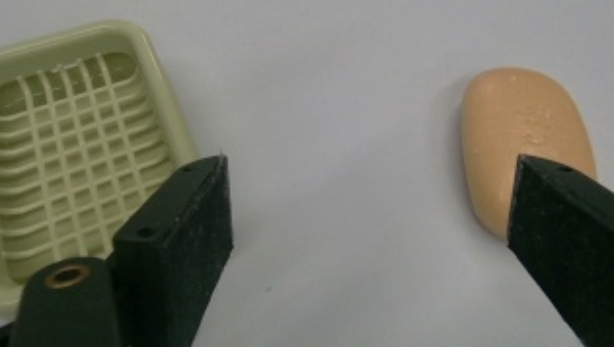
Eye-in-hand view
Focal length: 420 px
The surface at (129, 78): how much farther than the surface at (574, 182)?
It's 12.1 centimeters farther away.

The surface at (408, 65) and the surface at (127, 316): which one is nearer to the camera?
The surface at (127, 316) is in front.

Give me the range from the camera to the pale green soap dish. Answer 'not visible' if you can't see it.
18.3 centimeters from the camera.

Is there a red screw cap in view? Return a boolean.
False

